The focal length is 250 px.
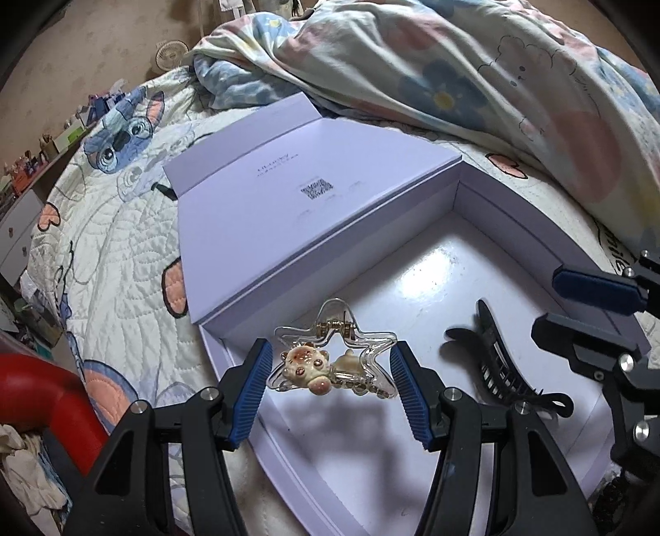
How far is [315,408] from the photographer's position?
0.142m

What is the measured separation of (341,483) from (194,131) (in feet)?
1.740

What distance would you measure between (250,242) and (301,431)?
123 mm

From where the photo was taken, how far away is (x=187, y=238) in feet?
0.604

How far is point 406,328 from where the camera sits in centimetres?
16.0

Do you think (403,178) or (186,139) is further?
(186,139)

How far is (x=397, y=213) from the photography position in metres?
0.163

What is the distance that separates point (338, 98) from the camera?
0.339 meters

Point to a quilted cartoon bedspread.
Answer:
(107,247)

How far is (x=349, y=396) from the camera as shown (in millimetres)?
144

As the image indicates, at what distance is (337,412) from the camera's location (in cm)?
13.9

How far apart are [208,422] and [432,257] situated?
17.9 centimetres

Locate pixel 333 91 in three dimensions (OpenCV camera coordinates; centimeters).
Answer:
(0.7, -31.0, 33.4)

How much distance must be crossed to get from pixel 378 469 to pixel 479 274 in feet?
0.502

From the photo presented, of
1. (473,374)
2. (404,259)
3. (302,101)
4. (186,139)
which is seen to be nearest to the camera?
(473,374)

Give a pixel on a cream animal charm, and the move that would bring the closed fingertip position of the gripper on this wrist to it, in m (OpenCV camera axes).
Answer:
[302, 364], offset (-0.010, -0.002, -0.039)

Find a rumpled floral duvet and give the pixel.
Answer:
[474, 83]

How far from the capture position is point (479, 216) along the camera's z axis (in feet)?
0.594

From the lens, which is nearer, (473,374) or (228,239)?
(473,374)

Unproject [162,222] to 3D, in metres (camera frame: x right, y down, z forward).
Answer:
(-0.196, -0.067, 0.246)

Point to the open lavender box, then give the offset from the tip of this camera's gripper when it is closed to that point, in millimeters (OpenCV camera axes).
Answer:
[536,230], offset (151, -70, 6)
